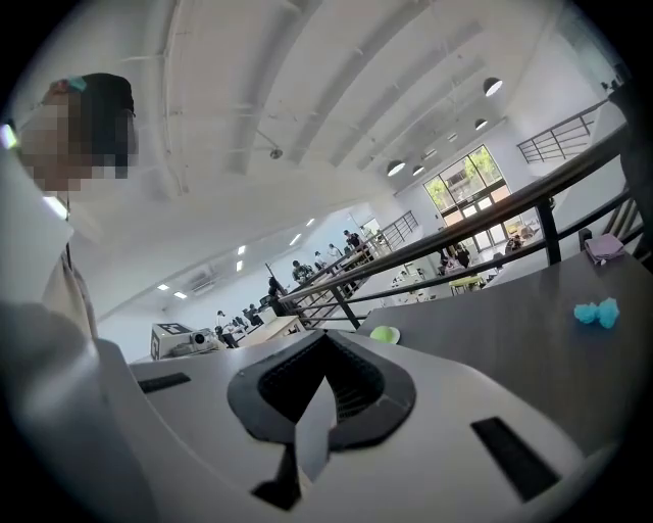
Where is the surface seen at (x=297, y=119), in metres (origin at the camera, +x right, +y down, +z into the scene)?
(-0.598, -2.762, 2.478)

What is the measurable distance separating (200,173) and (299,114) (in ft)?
7.27

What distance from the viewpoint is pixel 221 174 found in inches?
101.12

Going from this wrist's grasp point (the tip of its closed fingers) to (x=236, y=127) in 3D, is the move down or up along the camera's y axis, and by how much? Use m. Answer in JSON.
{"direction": "up", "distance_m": 2.221}

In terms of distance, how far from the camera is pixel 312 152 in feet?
11.93

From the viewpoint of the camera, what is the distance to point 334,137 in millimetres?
3457

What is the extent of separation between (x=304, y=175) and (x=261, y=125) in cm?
178.3

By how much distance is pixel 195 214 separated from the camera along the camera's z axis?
210.3cm

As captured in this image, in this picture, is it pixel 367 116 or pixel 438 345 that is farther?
pixel 367 116

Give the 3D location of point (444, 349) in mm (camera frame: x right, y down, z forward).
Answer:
(369, 296, 372)

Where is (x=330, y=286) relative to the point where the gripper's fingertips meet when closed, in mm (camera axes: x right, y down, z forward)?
(34, 220, 1247)

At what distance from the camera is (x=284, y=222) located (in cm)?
309.3

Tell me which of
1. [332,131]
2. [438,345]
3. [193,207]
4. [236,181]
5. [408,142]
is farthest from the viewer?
[408,142]

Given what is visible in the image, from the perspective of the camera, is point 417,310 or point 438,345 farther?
point 417,310

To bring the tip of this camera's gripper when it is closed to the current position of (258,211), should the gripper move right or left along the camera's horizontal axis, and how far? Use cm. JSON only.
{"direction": "left", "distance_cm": 133.7}

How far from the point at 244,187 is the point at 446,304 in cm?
354.2

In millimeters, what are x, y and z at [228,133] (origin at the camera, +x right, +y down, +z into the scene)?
(-1671, -2070, 1921)

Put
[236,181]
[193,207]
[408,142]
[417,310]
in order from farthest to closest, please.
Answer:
[408,142]
[236,181]
[193,207]
[417,310]

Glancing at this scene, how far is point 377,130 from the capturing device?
11.829ft

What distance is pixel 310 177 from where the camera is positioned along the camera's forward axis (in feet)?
12.90

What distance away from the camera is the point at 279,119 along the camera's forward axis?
2250mm

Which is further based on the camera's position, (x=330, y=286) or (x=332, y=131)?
(x=332, y=131)

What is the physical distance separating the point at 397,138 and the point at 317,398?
19.763ft

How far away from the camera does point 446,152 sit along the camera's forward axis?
4298 mm

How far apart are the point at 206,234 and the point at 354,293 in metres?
3.29

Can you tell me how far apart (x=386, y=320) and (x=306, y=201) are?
11.192 ft

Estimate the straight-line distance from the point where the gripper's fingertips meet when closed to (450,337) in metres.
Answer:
0.55
